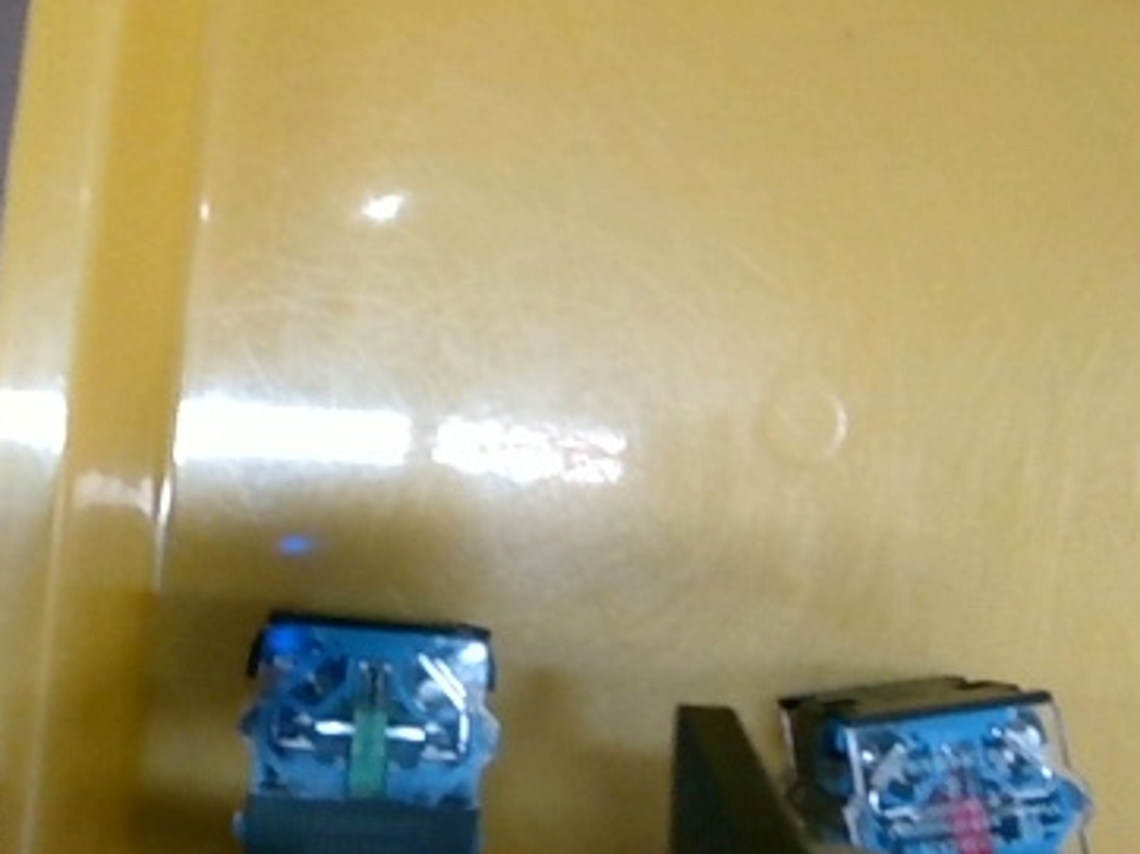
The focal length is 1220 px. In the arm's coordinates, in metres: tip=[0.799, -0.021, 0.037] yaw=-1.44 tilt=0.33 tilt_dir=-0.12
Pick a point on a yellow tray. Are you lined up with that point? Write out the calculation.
Yellow tray: at (662, 102)
Going straight down, the gripper lands at: (338, 729)
Offset right in the picture ≈ 0.059 m
Offset up in the picture ≈ 0.102 m
Picture right, in the arm's axes = (cos(yaw), sin(yaw)) = (cos(-1.44), sin(-1.44)) = (0.130, -0.991)
Picture up, in the arm's axes = (-sin(yaw), cos(yaw)) = (0.991, 0.130)
Move = offset right · picture right + offset up · picture up = 0.059 · (0.130, -0.991) + 0.102 · (0.991, 0.130) = (0.109, -0.045) m
Goal = tip + move = (0.799, -0.021) + (0.109, -0.045) = (0.908, -0.066) m
Distance to move = √(0.109² + (-0.045)²) = 0.118 m
Lined up (within 0.02 m)? 0.118 ≥ 0.02, so no
